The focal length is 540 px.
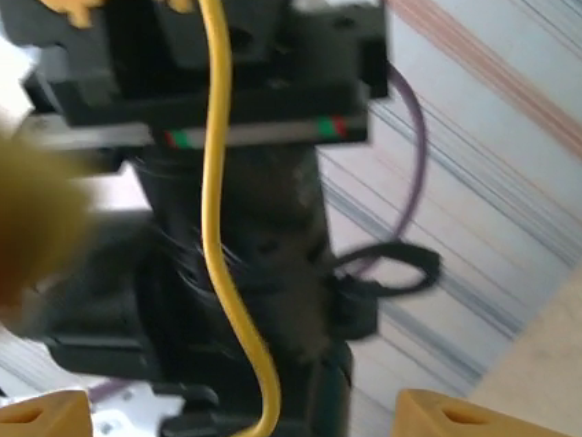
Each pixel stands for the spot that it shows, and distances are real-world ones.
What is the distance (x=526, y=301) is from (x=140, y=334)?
2.053 ft

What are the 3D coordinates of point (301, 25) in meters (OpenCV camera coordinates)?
(0.002, -0.046, 0.131)

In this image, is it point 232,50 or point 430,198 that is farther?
point 430,198

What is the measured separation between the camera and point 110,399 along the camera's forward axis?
0.253 meters

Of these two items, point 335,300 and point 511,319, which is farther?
point 511,319

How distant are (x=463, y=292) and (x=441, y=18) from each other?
33.0 cm

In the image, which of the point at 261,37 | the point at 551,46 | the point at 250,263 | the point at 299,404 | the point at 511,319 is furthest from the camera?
the point at 511,319

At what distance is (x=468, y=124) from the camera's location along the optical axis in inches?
26.11

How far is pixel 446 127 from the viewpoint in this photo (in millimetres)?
661

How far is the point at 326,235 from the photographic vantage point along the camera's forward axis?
17.9 centimetres

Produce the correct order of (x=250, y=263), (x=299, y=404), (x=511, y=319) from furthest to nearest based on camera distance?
(x=511, y=319), (x=299, y=404), (x=250, y=263)

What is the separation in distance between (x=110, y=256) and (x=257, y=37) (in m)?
0.112

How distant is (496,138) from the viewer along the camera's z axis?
669 mm

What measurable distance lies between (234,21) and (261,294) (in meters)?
0.092

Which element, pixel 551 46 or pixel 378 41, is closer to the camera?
pixel 378 41

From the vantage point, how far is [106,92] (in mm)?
117

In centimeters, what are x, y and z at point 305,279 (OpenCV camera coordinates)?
(0.4, 2.0, 17.7)

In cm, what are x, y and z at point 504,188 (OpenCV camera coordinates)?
(25.7, -3.6, 68.1)

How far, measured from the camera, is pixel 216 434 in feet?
0.665

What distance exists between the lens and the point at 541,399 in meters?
0.559

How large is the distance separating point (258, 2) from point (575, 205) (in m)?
0.687

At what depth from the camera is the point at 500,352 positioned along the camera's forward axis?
717 millimetres

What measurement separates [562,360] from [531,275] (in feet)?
0.511
